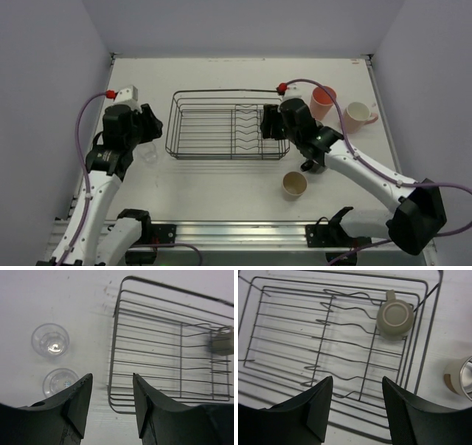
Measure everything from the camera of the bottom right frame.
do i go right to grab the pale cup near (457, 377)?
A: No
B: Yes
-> B: Yes
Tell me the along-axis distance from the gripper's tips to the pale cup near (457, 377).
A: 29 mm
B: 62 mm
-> A: 29 mm
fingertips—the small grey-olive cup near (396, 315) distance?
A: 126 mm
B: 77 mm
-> A: 126 mm
